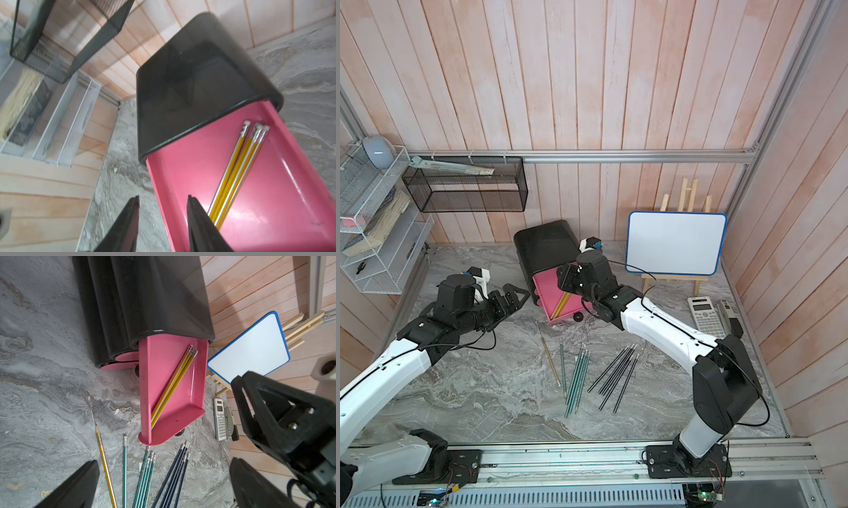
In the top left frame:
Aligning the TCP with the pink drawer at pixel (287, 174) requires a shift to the right.
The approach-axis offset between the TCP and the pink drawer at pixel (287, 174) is 5.4 centimeters.
